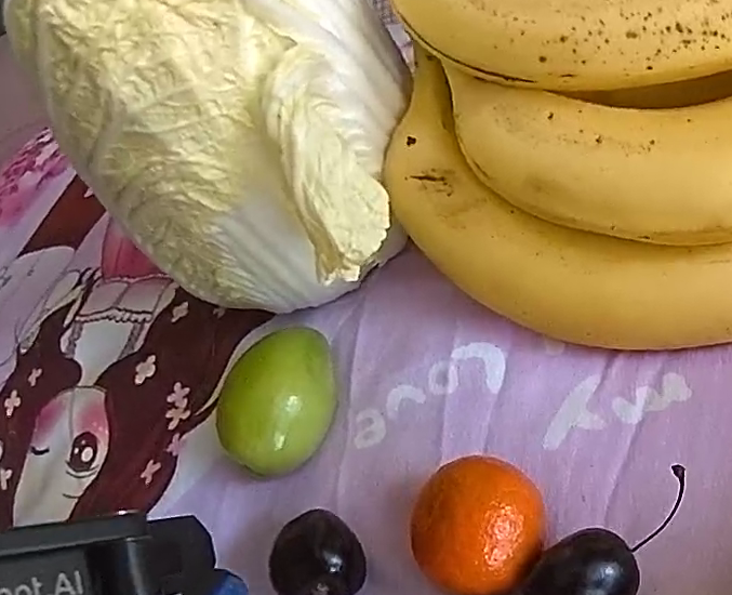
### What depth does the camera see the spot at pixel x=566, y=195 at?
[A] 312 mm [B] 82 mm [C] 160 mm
C

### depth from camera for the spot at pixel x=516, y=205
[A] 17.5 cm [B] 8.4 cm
A

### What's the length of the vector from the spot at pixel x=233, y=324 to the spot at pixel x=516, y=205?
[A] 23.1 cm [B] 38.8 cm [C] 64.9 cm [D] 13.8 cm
D

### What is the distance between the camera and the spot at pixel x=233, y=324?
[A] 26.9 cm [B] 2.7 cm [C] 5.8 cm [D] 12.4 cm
A

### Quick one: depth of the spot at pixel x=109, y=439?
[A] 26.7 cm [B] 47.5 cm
A

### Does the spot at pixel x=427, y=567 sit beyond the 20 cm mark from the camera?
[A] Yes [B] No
B

